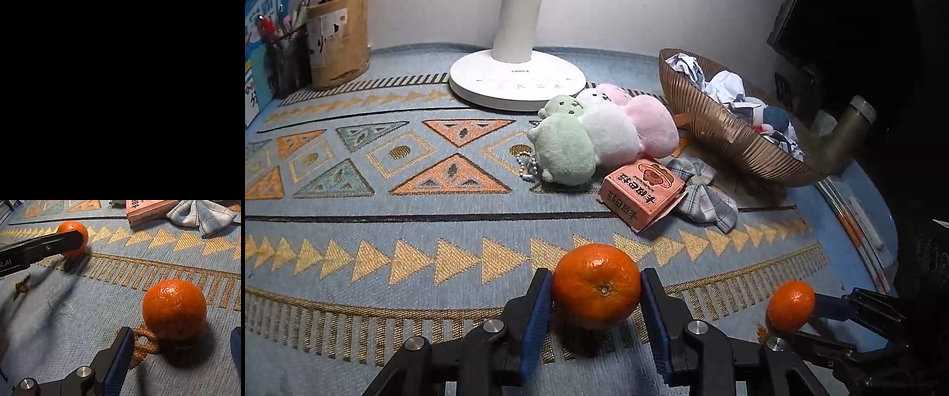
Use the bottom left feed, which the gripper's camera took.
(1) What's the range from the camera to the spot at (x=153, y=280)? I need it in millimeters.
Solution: I'd estimate 167 mm.
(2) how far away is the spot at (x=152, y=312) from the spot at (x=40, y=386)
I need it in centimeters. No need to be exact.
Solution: Roughly 7 cm.
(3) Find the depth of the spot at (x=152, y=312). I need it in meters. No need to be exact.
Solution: Approximately 0.11 m.
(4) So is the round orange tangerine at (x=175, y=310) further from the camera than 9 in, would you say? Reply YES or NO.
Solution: NO
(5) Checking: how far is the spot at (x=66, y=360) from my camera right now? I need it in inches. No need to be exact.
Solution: The camera is 7 in from the spot at (x=66, y=360).
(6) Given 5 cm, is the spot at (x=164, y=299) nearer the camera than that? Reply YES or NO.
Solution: NO
